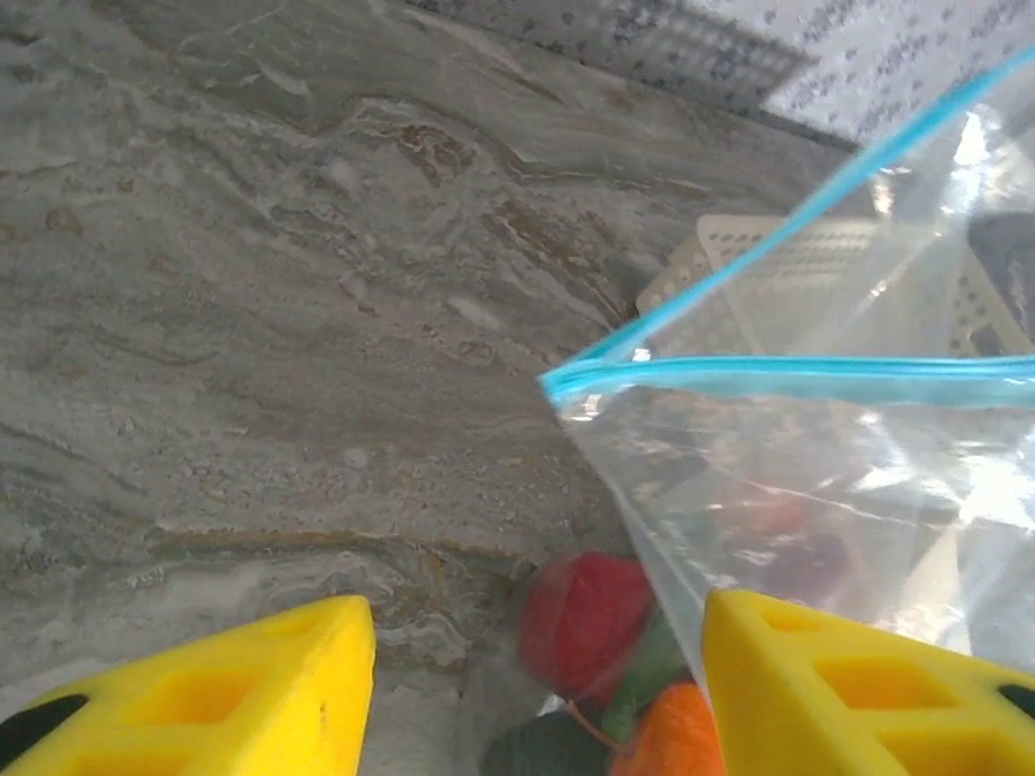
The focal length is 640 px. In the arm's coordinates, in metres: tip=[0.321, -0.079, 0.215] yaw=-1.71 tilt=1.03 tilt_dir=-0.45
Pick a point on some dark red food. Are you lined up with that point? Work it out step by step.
Dark red food: at (584, 618)
Going straight down, the gripper lands at: (306, 699)
Error right in the image: about 0.086 m
Error up in the image: about 0.026 m
Image right, in the arm's axes = (cos(yaw), sin(yaw)) = (cos(-1.71), sin(-1.71)) = (-0.139, -0.990)
Image up, in the arm's axes = (-sin(yaw), cos(yaw)) = (0.990, -0.139)
Move = error right * image right + error up * image up = 0.086 * (-0.139, -0.990) + 0.026 * (0.990, -0.139) = (0.014, -0.089) m
Goal = tip + move = (0.321, -0.079) + (0.014, -0.089) = (0.335, -0.168) m
Length of the move = sqrt(0.014^2 + (-0.089)^2) = 0.090 m
Lined up (within 0.02 m)? 0.090 >= 0.02, so no
